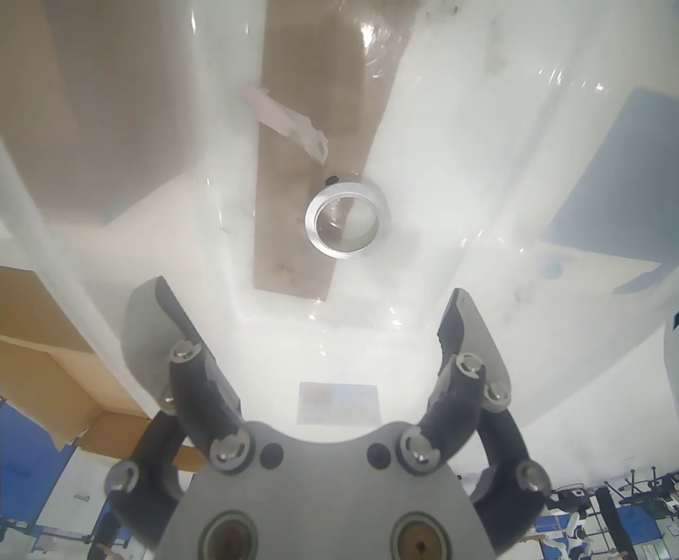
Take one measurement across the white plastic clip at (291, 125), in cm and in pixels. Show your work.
Actual size ≈ 5.4 cm
Edges: (243, 91), (328, 150)
Size in pixels = √((328 - 243)² + (150 - 91)²) = 103 px
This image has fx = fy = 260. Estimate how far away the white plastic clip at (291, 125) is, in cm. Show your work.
Depth = focal length · actual size / size in pixels = 260 · 5.4 / 103 = 13.6 cm
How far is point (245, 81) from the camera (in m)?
0.127
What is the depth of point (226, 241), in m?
0.190
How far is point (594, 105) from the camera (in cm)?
11.9
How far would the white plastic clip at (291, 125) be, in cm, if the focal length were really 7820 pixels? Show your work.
Depth = focal length · actual size / size in pixels = 7820 · 5.4 / 103 = 410.0 cm
